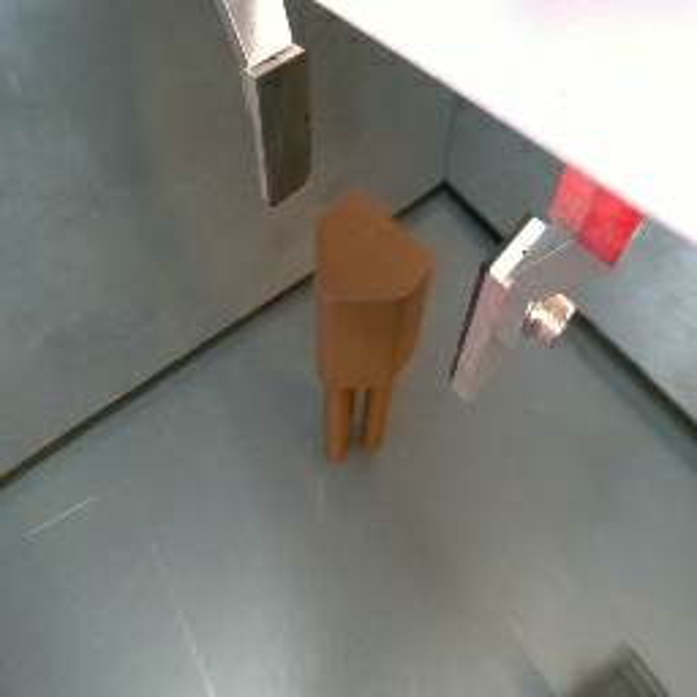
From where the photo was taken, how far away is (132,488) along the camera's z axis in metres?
0.21

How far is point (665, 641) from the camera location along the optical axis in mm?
187

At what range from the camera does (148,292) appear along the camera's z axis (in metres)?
0.23

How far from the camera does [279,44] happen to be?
119 millimetres

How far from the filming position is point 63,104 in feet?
0.66

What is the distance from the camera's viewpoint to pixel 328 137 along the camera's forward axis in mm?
257

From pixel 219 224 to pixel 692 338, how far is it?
0.26 metres

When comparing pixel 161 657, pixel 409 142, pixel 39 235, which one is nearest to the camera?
pixel 161 657

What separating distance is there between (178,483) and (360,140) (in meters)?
0.19

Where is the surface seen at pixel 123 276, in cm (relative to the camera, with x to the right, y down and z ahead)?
(-11.2, -2.9, 21.9)

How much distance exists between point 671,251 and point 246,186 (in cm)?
23.9

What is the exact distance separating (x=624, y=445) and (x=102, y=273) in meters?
0.28

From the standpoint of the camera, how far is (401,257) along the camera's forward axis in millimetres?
146

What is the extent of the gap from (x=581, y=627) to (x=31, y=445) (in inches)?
10.46

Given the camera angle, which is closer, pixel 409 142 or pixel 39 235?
pixel 39 235

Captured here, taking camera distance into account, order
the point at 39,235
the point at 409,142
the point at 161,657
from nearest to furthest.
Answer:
the point at 161,657, the point at 39,235, the point at 409,142

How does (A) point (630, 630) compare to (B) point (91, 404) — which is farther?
(B) point (91, 404)

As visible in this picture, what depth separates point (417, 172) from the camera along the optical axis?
30.1 cm

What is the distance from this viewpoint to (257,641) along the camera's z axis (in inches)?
7.17

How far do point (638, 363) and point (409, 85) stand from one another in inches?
7.45

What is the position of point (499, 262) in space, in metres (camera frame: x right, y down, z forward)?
(0.039, -0.016, 0.105)

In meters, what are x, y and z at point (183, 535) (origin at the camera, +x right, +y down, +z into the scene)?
(-0.074, 0.065, 0.201)
